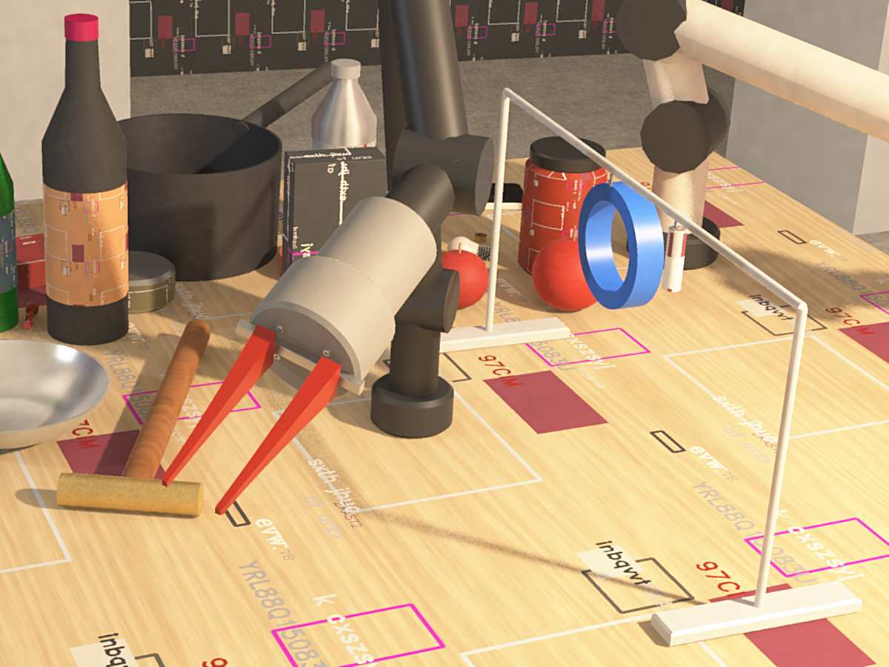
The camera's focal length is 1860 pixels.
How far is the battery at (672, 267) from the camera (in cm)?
149.4
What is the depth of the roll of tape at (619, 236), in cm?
150.9
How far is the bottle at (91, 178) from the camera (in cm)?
168.1
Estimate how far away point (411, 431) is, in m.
1.593
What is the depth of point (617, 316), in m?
1.868
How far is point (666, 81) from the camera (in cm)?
193.4
